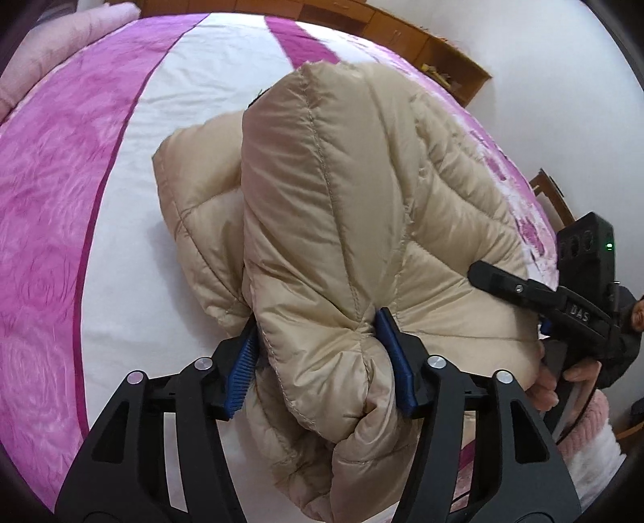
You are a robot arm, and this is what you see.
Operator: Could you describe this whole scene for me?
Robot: A beige quilted, padded item lies bunched up on a bed with a pink and white cover, with black gripper jaws with blue pads at its near edge. On the right, a hand is beside another black gripper device. Wooden furniture and a pale wall are visible in the background.
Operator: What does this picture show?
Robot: It shows a close view of a folded beige padded garment on a bed, with a gripper's two blue-padded jaws against it and a second gripper device at the right.
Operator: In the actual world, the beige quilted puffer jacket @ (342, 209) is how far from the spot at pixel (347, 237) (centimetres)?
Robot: Roughly 1.1 centimetres in a straight line.
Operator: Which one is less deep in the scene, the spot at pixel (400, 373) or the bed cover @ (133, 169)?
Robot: Going with the spot at pixel (400, 373).
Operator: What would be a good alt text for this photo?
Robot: Black grippers with blue pads at a puffy beige garment on a pink and white bed.
